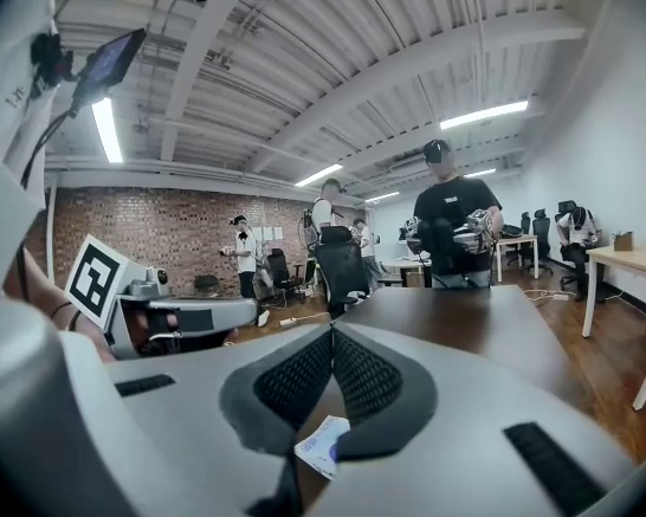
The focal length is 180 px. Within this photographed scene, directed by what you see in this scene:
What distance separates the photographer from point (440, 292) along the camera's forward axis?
860 mm

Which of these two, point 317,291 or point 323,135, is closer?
point 323,135

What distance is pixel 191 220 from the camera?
283.9 cm

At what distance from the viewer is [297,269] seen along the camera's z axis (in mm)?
3995

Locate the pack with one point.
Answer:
[322, 446]

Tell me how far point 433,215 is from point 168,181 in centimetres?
390.8

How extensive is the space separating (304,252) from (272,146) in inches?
113.01

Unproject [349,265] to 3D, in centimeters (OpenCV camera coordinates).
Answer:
(23.8, 6.6, 158.8)

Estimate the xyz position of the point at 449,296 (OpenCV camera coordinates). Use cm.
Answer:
(63.4, 20.7, 79.0)

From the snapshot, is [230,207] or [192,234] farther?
[230,207]

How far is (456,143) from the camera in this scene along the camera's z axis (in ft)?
9.47

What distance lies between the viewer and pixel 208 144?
8.042ft

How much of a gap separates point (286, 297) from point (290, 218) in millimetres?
2006

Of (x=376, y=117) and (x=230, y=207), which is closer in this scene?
(x=376, y=117)

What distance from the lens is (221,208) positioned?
326.6 centimetres

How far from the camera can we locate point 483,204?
73.1 cm

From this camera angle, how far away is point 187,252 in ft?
9.23

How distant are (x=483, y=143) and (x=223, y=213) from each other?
19.798ft
